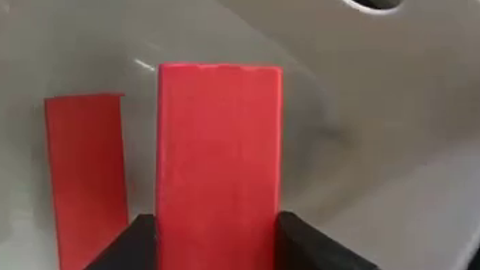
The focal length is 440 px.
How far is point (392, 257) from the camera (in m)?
0.136
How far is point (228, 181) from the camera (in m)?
0.100
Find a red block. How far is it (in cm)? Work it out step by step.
Position in the image: (220, 99)
Opposite edges: (156, 188), (278, 192)
Size in the image = √((278 - 156)² + (192 - 188)²) = 122 px
True size ≈ 2.8 cm
Depth = focal length × true size / size in the image = 440 × 2.8 / 122 = 10.1 cm
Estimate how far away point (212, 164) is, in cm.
10.0
